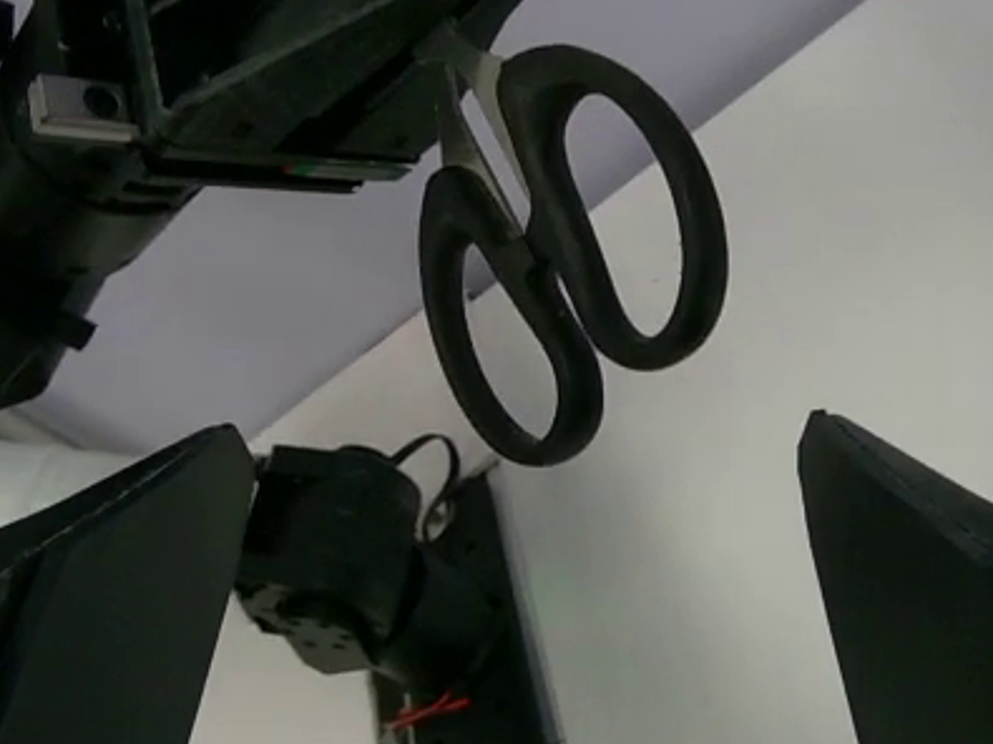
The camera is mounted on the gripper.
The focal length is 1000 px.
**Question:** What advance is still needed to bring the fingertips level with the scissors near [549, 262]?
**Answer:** 30 millimetres

